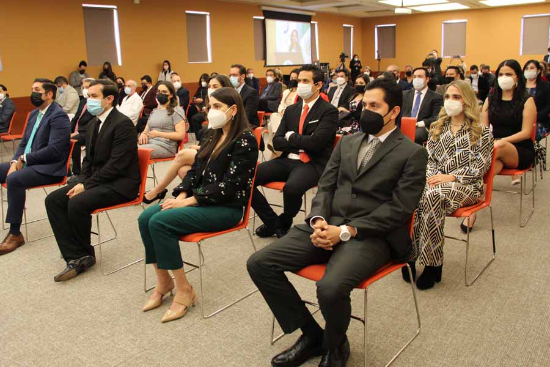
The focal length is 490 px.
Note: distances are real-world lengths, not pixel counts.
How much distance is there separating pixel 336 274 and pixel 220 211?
38.9 inches

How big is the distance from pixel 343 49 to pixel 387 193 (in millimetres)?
19186

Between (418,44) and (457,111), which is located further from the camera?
(418,44)

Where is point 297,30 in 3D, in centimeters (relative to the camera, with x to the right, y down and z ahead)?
(80, -545, 1741)

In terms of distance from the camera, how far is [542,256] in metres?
3.43

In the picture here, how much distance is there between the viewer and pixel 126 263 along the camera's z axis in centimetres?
361

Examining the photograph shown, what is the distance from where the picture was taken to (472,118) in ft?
10.4

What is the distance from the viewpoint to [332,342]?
2.08m

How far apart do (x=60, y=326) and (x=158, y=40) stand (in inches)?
447

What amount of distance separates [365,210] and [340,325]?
558mm

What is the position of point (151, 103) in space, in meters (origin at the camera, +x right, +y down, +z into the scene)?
(-2.05, -1.33, 8.11)

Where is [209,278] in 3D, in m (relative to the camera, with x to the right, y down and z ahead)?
(-0.45, 0.65, 3.32)

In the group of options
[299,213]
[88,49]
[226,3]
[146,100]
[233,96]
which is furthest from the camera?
[226,3]

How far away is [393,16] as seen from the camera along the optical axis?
67.5 ft

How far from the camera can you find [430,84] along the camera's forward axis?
20.7 ft

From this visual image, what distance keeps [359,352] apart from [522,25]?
18709 millimetres

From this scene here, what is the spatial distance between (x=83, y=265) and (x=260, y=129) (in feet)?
5.18

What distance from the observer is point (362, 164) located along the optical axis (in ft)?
7.86

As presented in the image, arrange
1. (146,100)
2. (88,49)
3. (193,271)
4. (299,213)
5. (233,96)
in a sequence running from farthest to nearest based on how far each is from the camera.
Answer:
(88,49), (146,100), (299,213), (193,271), (233,96)

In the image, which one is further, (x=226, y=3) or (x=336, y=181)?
(x=226, y=3)

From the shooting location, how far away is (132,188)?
346 centimetres

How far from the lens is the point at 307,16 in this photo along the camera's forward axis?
696 inches

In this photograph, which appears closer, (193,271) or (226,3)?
(193,271)
